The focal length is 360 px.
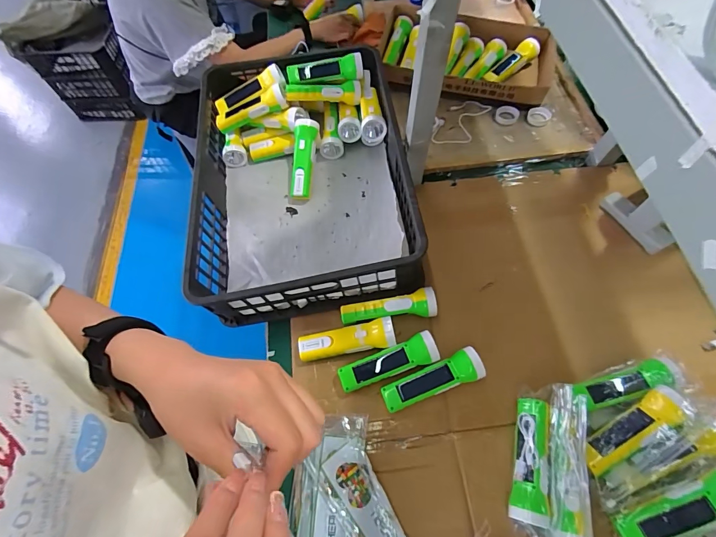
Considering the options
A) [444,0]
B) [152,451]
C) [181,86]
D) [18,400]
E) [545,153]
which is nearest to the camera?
[18,400]

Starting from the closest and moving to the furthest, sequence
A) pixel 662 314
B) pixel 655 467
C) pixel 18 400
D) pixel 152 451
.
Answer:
pixel 18 400, pixel 152 451, pixel 655 467, pixel 662 314

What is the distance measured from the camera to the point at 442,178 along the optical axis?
2.679 feet

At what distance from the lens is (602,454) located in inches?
20.53

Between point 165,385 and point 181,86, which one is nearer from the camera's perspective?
point 165,385

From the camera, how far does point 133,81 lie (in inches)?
44.58

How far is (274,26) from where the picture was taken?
1176 millimetres

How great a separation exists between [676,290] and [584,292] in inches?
6.14

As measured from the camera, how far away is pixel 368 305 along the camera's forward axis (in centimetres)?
64.0

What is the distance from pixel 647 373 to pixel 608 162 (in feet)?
1.536

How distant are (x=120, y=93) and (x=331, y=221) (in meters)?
1.951

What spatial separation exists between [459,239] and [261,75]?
22.51 inches

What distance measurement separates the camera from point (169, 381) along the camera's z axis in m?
0.247

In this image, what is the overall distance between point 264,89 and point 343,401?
68.9cm

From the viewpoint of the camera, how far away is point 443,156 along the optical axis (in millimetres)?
841

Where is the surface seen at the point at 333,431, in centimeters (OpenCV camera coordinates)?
(-3.9, 26.1, 58.2)

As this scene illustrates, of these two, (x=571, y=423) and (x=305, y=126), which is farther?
(x=305, y=126)

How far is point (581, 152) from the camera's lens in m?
0.817

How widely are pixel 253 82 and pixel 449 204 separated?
1.750 feet

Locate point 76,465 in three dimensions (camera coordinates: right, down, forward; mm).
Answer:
(-177, 124, 229)

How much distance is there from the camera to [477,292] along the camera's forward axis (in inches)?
27.38

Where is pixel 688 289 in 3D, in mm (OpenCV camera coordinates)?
(615, 39, 677)

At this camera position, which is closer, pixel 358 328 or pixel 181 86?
pixel 358 328
